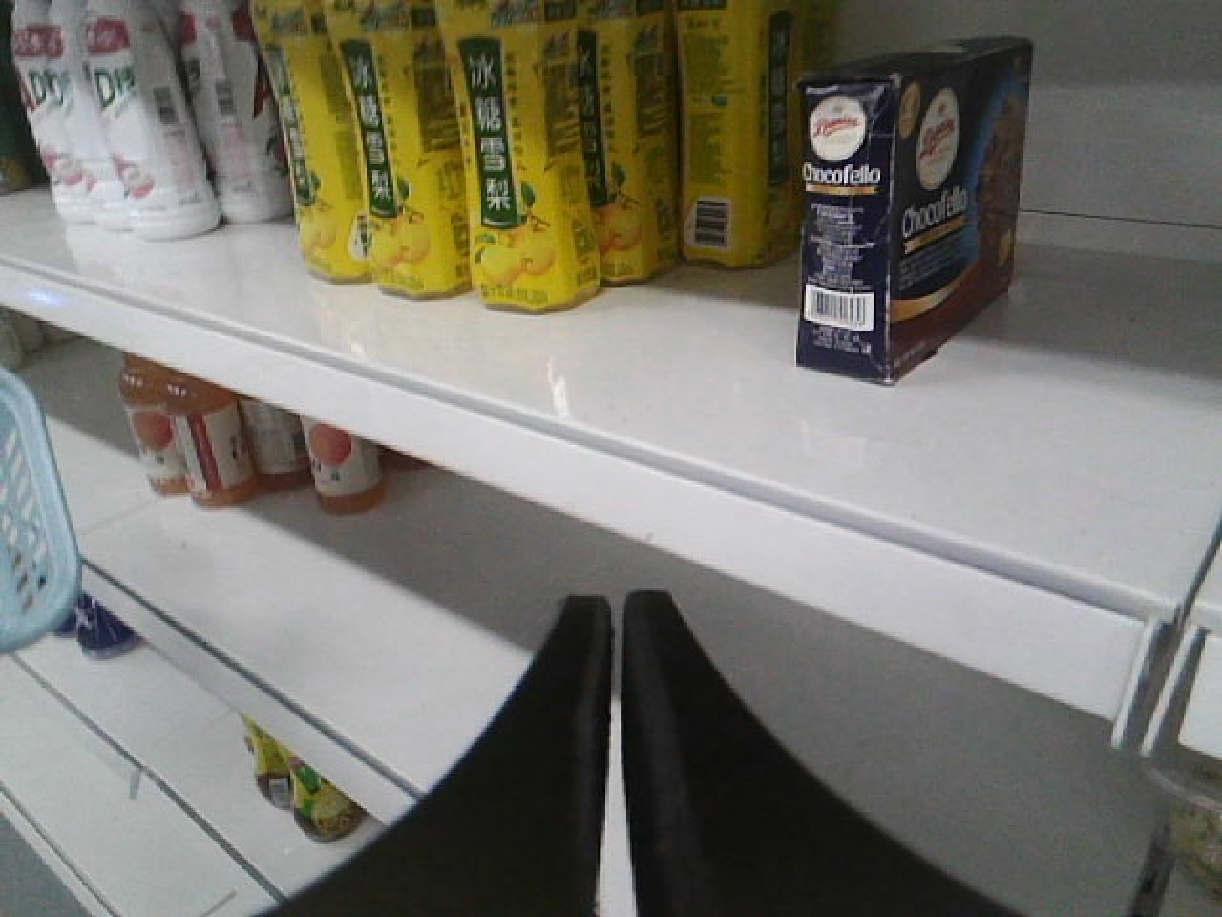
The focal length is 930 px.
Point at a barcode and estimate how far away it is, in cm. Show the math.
Position in the image: (829, 306)
Edge pixels: (805, 302), (873, 313)
Size in pixels = √((873 − 805)² + (313 − 302)²) = 69 px
Actual size ≈ 2.9 cm
Depth = focal length × actual size / size in pixels = 930 × 2.9 / 69 = 39.1 cm
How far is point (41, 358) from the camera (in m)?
1.439
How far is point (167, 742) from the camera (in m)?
1.086
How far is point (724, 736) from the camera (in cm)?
8.1
